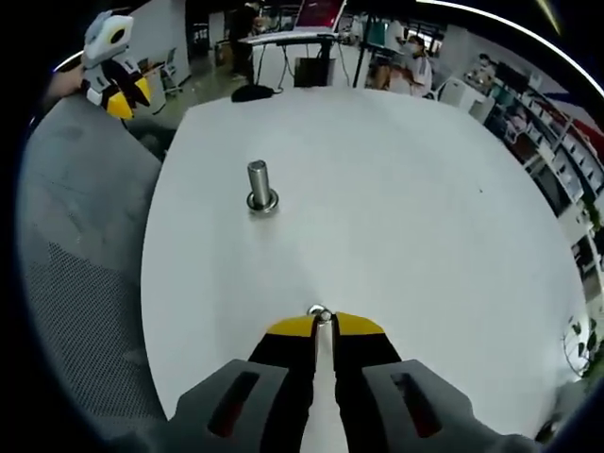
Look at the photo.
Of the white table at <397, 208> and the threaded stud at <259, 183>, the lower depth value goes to the threaded stud.
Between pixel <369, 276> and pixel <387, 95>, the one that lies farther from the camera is pixel <387, 95>.
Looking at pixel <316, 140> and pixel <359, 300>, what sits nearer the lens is pixel <359, 300>.
